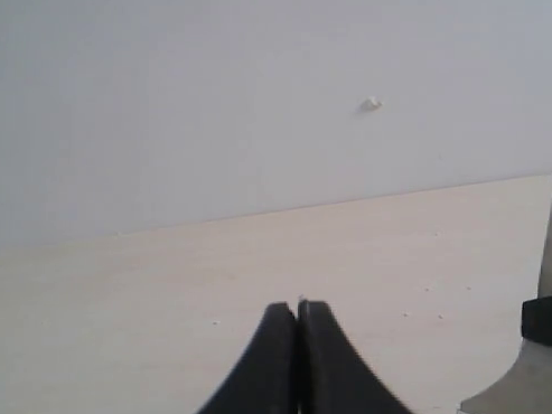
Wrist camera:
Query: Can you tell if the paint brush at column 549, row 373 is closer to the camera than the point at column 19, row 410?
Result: yes
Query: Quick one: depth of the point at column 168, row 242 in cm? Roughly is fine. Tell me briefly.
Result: Looks like 69cm.
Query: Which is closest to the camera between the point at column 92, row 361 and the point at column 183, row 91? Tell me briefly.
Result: The point at column 92, row 361 is closer.
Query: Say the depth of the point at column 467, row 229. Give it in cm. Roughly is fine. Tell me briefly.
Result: Close to 61cm.
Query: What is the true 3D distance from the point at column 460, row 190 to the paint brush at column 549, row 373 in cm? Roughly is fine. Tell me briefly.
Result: Around 53cm.
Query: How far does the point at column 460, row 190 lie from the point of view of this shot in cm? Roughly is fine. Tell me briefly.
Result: I'd say 70cm.
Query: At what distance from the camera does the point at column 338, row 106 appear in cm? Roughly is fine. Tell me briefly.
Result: It's about 65cm away.
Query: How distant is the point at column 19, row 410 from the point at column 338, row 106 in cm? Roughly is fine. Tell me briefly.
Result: approx 44cm
